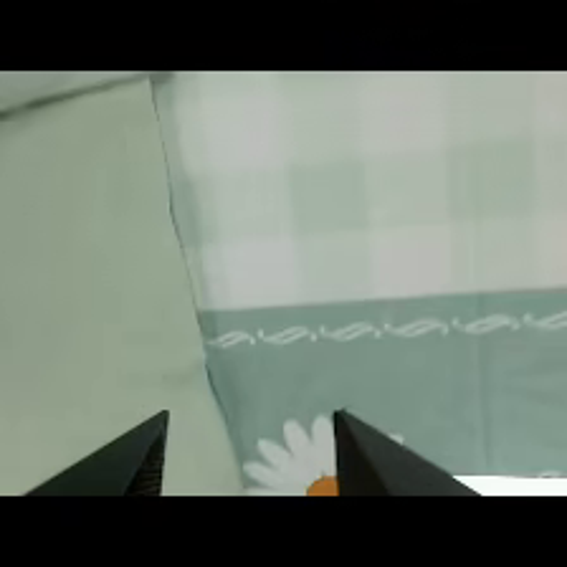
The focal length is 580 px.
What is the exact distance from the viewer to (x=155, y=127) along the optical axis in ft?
1.023

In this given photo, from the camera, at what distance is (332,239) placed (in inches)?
12.41

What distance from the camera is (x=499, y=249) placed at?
0.302m

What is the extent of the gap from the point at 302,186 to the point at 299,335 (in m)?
0.086

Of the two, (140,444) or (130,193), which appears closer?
(140,444)

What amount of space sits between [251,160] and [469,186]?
112mm

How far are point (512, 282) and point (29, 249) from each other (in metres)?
0.276

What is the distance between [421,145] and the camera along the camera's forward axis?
29.2cm

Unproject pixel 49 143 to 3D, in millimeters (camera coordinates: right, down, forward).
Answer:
(-110, -96, 325)

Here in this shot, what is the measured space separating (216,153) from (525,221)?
0.163m

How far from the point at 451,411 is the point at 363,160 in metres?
0.152

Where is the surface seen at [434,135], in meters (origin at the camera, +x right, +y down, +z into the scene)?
(0.094, -0.090, 0.290)

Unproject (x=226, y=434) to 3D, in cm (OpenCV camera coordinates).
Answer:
(-1.2, 7.5, 36.9)

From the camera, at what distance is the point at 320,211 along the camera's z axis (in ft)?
1.022

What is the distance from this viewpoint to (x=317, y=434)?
35.6 cm

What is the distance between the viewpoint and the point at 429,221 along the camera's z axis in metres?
0.304

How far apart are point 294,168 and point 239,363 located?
11.9 centimetres

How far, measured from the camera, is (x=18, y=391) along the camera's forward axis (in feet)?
1.273

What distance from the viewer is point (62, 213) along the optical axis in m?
0.338

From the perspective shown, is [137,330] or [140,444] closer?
[140,444]

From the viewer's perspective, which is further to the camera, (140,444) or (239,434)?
(239,434)
